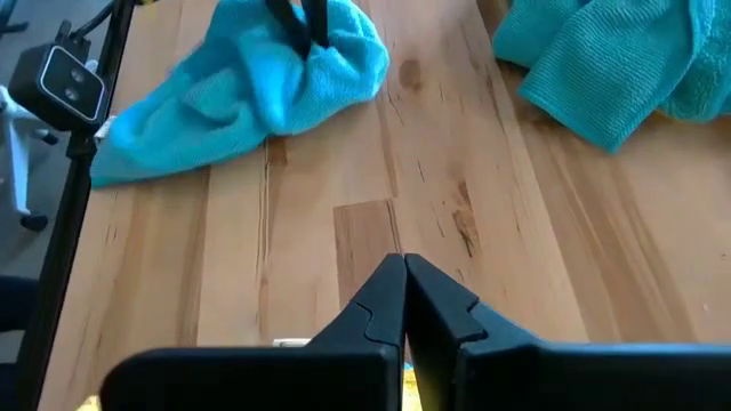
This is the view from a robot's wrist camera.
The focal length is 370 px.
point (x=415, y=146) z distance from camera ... 25.6 cm
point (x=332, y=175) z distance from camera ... 25.5 cm
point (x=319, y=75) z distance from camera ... 24.7 cm
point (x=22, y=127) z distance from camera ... 131.0 cm
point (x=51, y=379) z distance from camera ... 22.0 cm
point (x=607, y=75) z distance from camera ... 21.7 cm
